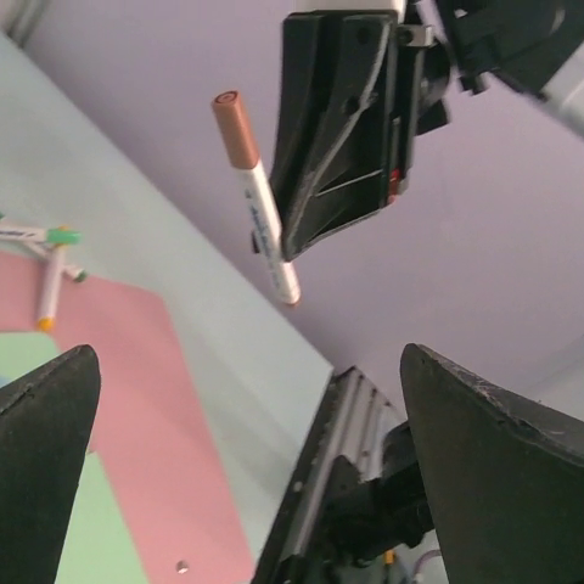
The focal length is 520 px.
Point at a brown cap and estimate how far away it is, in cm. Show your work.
Location: (226, 106)
Opposite edges: (223, 94), (248, 168)
Apparent span = sqrt((248 - 223)^2 + (168 - 94)^2) = 78 px
Real span: about 3.0 cm
Depth = focal length * real span / apparent span = 520 * 3.0 / 78 = 20.0 cm
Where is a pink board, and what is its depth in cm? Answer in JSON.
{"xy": [152, 437], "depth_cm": 43.9}
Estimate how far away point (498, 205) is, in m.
0.675
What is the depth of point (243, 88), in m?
0.723
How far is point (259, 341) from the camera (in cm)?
67.3
